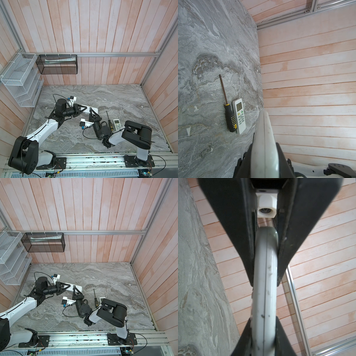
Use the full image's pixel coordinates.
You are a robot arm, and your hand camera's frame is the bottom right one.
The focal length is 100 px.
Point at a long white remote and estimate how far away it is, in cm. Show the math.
Position in the image: (265, 270)
Opposite edges: (252, 290), (276, 291)
Size in the image = sqrt((276 - 252)^2 + (291 - 290)^2) = 24 px
Actual size ≈ 1.6 cm
Depth = focal length * actual size / size in the image = 100 * 1.6 / 24 = 6.7 cm
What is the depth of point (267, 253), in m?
0.067
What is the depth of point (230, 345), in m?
0.434
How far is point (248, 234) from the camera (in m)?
0.054
